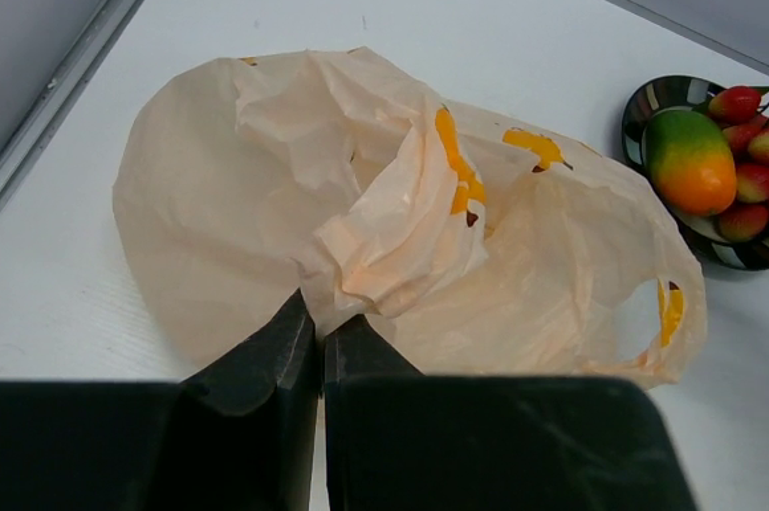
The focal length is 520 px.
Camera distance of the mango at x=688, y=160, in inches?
The camera is 18.5 inches from the mango at x=688, y=160.
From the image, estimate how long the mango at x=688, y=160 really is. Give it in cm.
around 9.9 centimeters
